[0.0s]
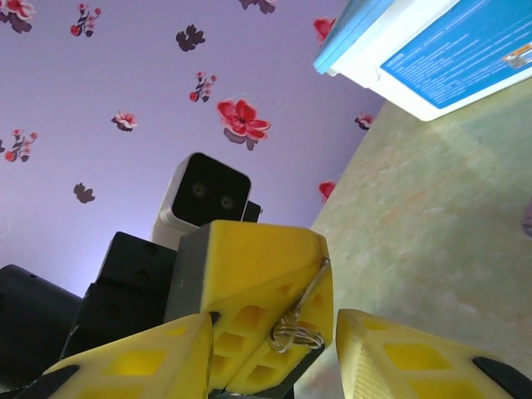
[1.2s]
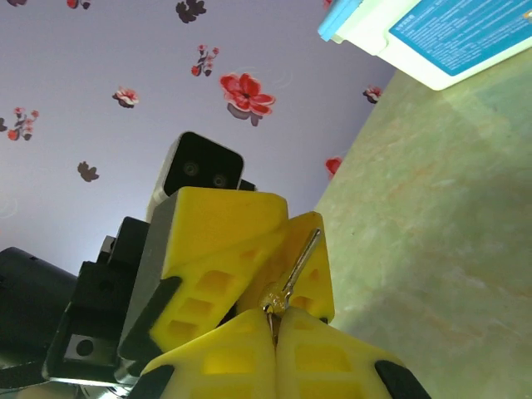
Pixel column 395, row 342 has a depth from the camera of 28.2cm.
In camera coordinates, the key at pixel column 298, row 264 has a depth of 9.8cm.
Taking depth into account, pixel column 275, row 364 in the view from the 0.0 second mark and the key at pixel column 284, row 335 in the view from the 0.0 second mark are 1.8cm apart.
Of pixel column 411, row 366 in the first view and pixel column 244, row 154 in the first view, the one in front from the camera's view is pixel column 411, row 366 in the first view.
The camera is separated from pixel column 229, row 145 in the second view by 66.3cm.
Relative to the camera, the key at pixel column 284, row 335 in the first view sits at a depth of 10.2cm.
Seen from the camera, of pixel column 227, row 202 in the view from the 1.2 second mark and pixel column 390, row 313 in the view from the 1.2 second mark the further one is pixel column 390, row 313 in the view from the 1.2 second mark.
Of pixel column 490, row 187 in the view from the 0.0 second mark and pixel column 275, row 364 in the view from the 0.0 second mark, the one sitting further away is pixel column 490, row 187 in the view from the 0.0 second mark.
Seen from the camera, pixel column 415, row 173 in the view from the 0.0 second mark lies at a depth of 42.0cm.
